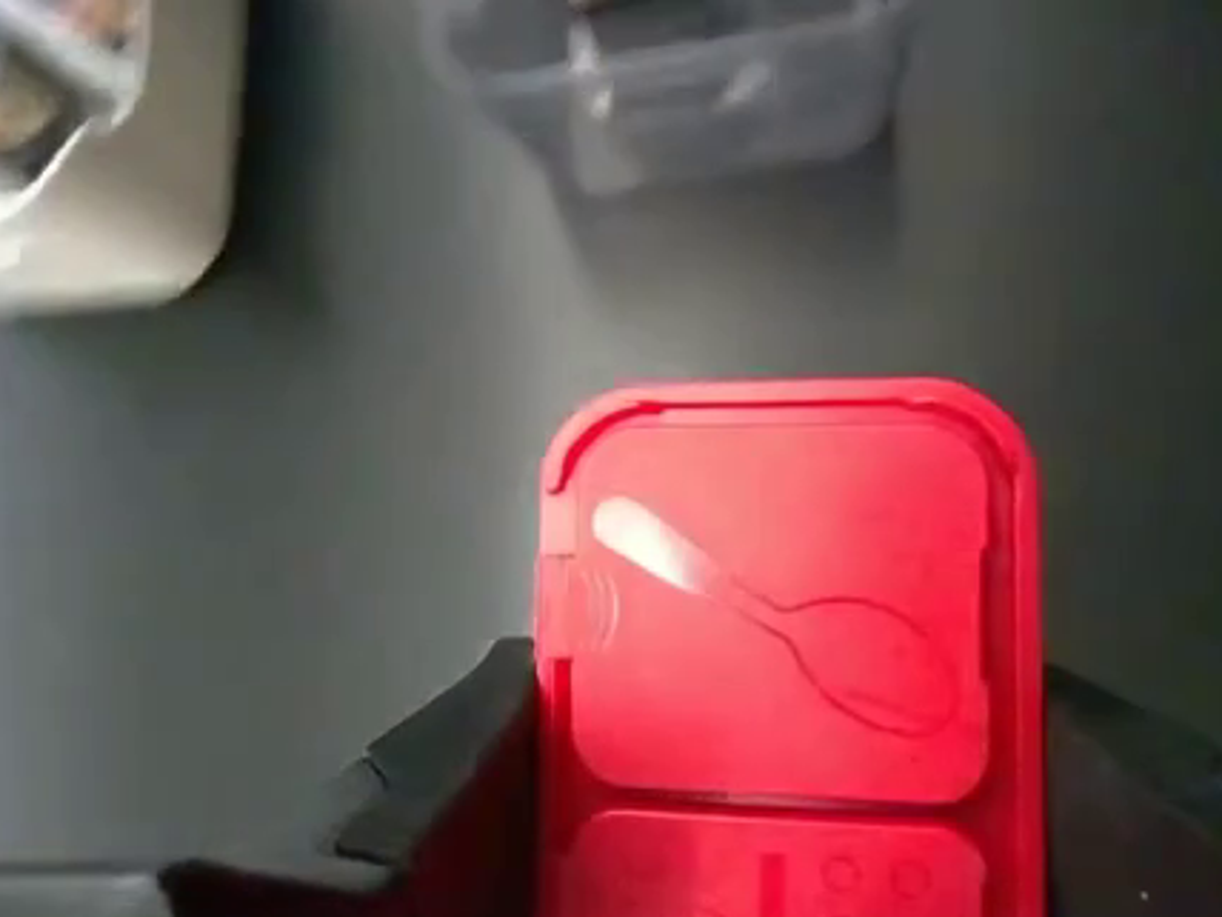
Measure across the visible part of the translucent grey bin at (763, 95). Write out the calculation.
Physical size ≈ 12.5 cm
Opposite edges: (475, 97), (892, 97)
Size in the image = 892 − 475 = 417 px
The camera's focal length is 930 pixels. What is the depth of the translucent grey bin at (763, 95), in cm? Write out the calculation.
Depth = focal length × physical size / size in the image = 930 × 12.5 / 417 = 27.9 cm
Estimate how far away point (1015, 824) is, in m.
0.085
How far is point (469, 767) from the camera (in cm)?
7.2
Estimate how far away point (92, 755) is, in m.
0.329
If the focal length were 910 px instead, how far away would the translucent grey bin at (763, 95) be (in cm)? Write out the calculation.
Depth = focal length × physical size / size in the image = 910 × 12.5 / 417 = 27.3 cm
